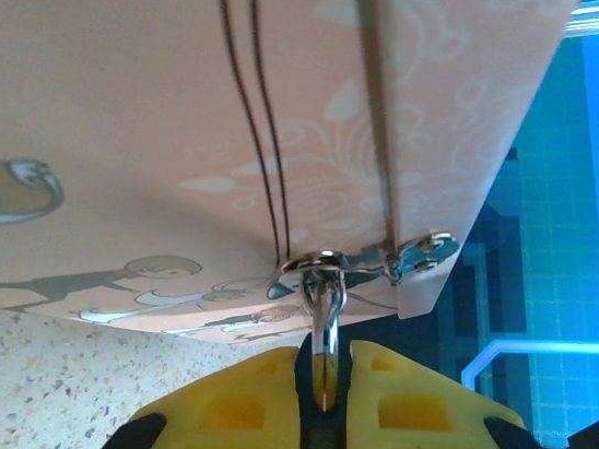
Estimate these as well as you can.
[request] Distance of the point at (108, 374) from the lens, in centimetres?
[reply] Approximately 16.6 cm.
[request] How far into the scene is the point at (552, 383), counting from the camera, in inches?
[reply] 23.6 in from the camera.
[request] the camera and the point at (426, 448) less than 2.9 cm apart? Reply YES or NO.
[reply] NO
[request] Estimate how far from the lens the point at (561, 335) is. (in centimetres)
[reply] Roughly 60.4 cm from the viewpoint.
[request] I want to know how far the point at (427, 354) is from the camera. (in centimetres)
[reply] Roughly 64.3 cm from the viewpoint.
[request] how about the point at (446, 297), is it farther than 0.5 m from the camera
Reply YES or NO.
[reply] YES
